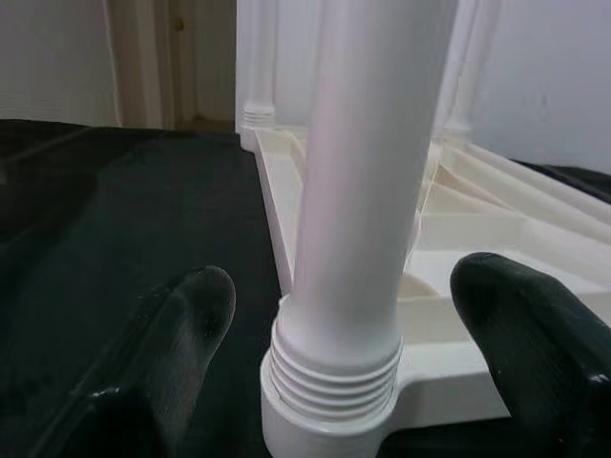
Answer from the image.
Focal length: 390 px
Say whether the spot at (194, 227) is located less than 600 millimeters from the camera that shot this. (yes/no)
yes
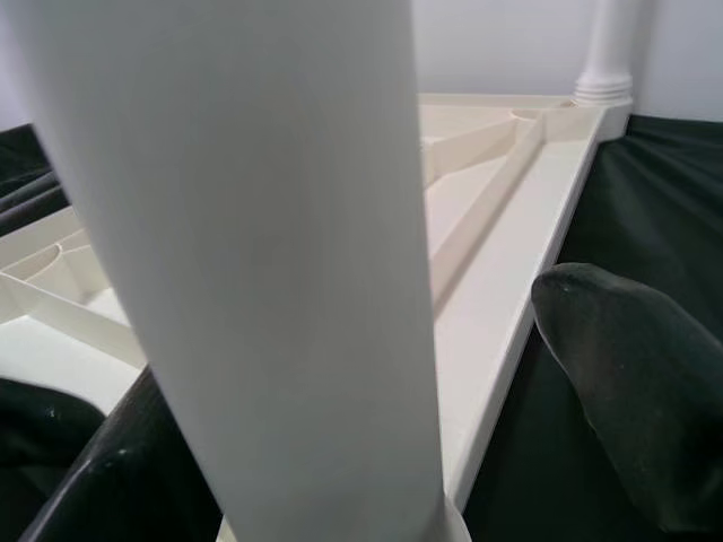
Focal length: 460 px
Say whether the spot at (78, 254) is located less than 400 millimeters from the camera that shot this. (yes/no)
yes
